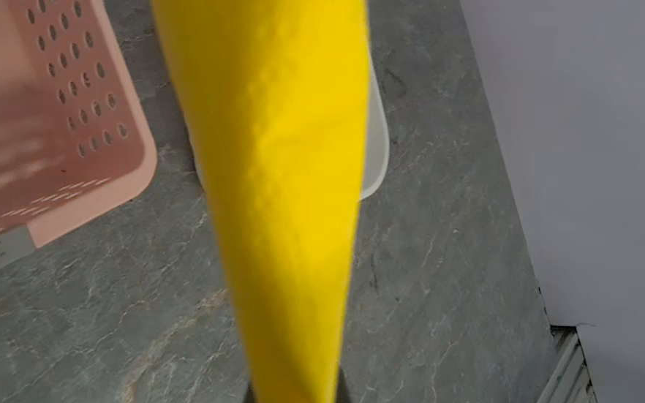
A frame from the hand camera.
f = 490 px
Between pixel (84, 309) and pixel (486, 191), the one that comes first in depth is pixel (84, 309).
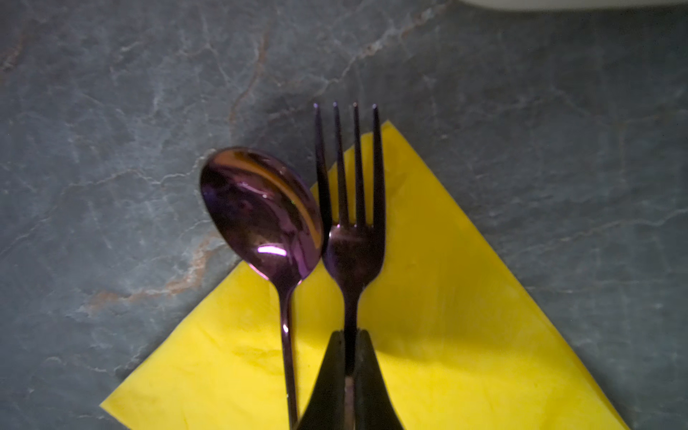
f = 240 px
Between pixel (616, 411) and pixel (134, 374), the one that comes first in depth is pixel (616, 411).
